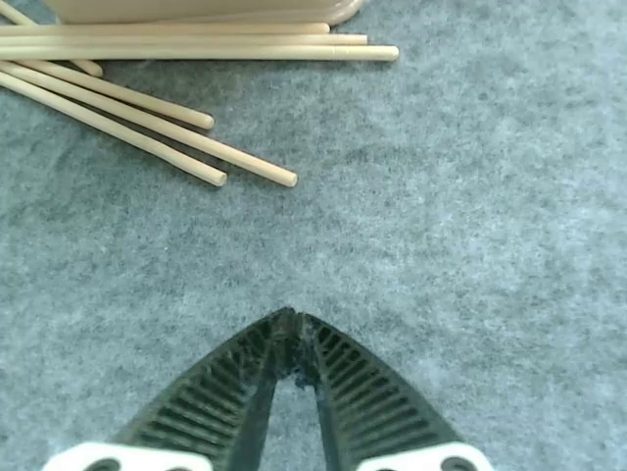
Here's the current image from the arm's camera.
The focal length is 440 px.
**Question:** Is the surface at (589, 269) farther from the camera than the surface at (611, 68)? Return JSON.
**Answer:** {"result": false}

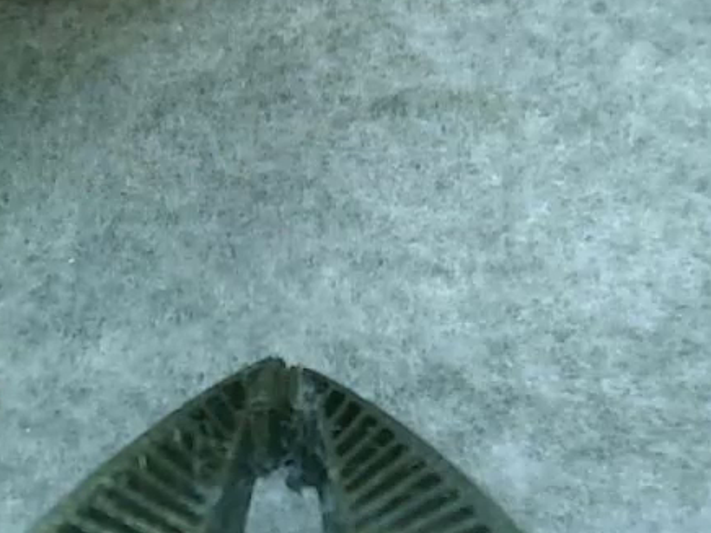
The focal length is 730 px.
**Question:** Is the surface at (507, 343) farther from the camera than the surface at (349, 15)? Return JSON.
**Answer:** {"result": false}

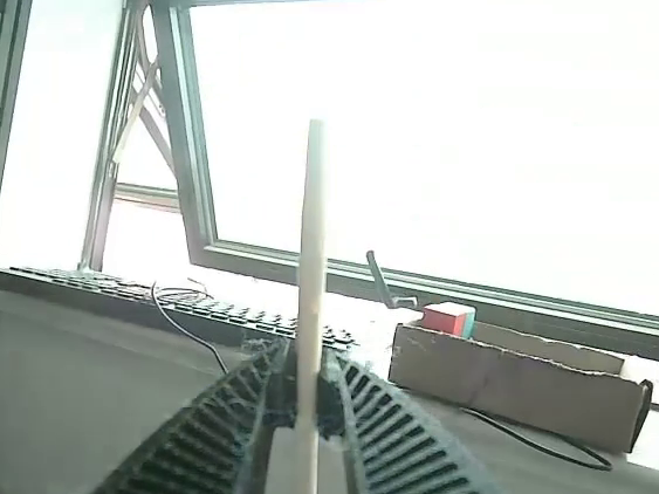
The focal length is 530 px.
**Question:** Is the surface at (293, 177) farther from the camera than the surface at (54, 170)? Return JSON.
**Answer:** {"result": true}

